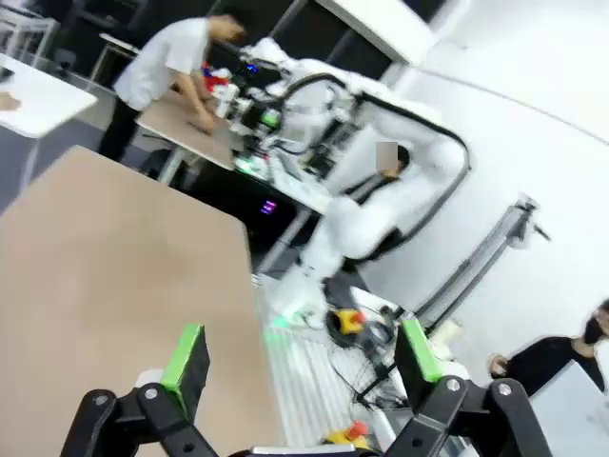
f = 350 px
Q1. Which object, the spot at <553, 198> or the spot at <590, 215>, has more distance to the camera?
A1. The spot at <553, 198>

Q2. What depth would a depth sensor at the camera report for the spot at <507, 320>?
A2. ~7.2 ft

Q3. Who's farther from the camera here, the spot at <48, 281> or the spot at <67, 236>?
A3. The spot at <67, 236>

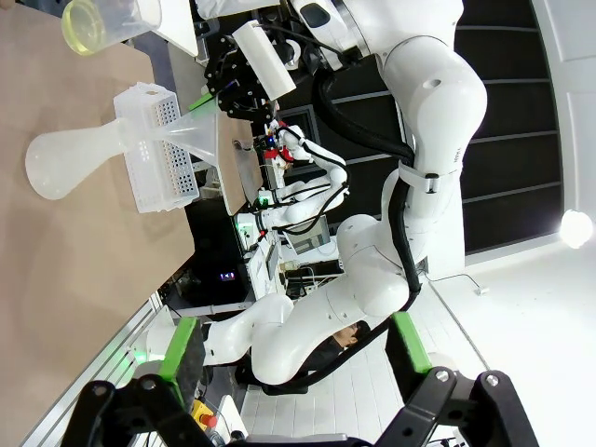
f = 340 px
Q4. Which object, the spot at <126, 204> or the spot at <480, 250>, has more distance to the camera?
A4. The spot at <480, 250>

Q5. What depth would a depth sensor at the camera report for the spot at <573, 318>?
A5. ~9.1 ft

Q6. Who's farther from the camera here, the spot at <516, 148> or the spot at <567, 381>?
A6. The spot at <516, 148>

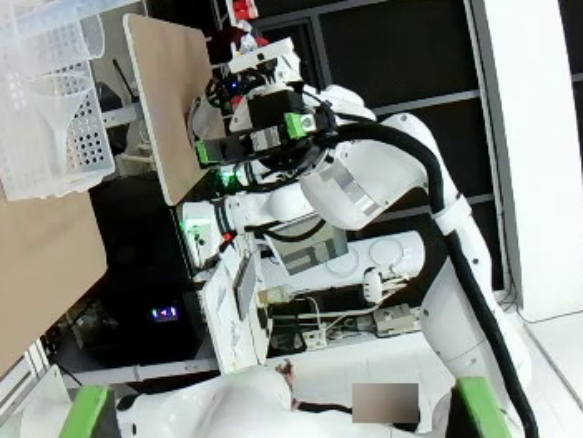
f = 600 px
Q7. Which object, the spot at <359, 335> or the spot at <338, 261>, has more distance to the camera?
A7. The spot at <359, 335>

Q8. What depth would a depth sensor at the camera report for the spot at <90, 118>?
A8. ~2.7 ft

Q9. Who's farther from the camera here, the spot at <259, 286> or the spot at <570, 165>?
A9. The spot at <570, 165>

